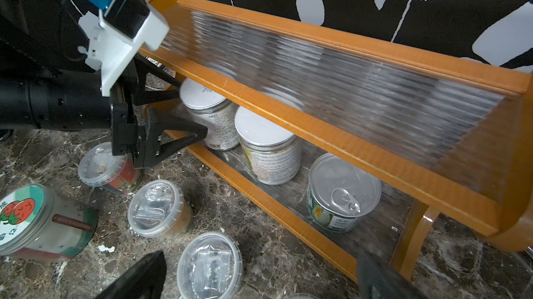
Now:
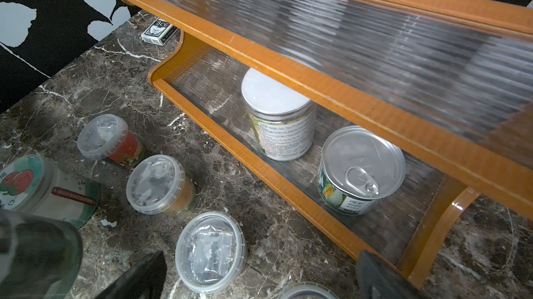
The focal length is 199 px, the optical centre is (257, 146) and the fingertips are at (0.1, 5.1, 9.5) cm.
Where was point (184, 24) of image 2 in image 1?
[182, 69]
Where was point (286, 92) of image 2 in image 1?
[275, 126]
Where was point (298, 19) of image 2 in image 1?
[281, 64]
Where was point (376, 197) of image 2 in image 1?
[358, 215]
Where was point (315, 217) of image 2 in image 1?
[306, 234]
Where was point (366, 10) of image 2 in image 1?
[338, 57]
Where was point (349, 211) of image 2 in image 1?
[336, 229]
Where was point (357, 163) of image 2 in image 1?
[340, 184]
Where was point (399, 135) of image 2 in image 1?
[368, 164]
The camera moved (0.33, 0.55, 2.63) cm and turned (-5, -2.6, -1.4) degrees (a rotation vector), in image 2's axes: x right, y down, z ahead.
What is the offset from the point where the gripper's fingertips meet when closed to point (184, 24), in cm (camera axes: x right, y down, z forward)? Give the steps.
Same point in image 1: (182, 69)
Lens distortion: small, but non-square pixels can throw off triangulation
Estimated depth ≈ 21.0 cm
Right of the camera ≈ -7.7 cm
Down from the camera ≈ -12.1 cm
Offset = (right, down, depth) - fingertips = (-7.7, -12.1, 21.0) - (0.1, 5.1, 9.5) = (-7.8, -17.2, 11.5) cm
If I closed now, would that point be between the fingertips? no
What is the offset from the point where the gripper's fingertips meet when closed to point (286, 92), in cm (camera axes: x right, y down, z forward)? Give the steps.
Same point in image 1: (275, 126)
Lens distortion: small, but non-square pixels can throw off triangulation
Estimated depth ≈ 20.1 cm
Right of the camera ≈ 2.9 cm
Down from the camera ≈ -5.1 cm
Offset = (right, down, depth) - fingertips = (2.9, -5.1, 20.1) - (0.1, 5.1, 9.5) = (2.8, -10.2, 10.6) cm
If I closed now, would that point be between the fingertips? no
